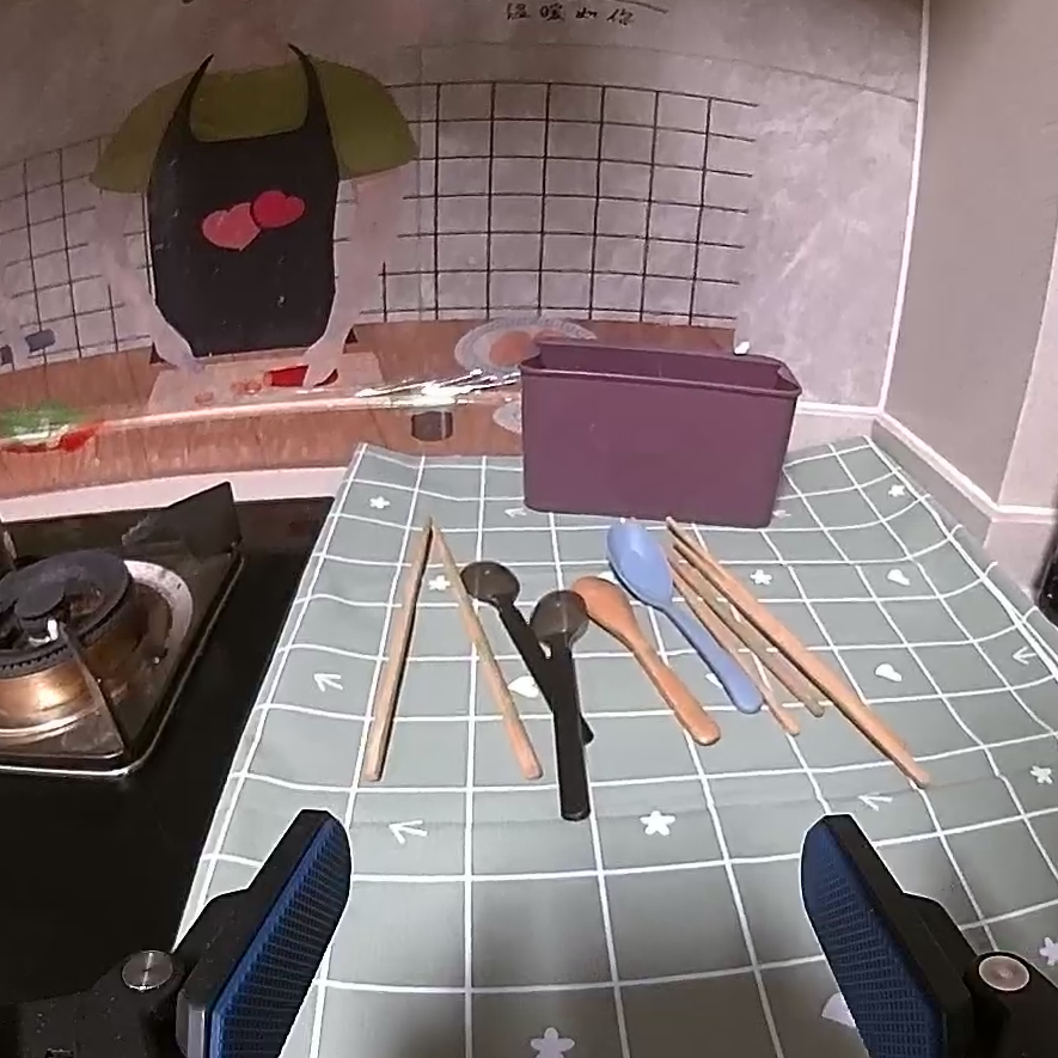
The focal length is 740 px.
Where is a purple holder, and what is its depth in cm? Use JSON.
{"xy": [627, 432], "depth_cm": 47.6}
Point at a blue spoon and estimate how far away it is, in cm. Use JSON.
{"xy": [633, 551], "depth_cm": 43.1}
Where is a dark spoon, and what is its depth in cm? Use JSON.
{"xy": [494, 583], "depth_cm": 43.2}
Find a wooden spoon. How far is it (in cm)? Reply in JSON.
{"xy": [606, 605], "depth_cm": 41.0}
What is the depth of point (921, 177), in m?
0.475
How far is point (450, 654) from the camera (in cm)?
37.8
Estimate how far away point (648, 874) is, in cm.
26.7
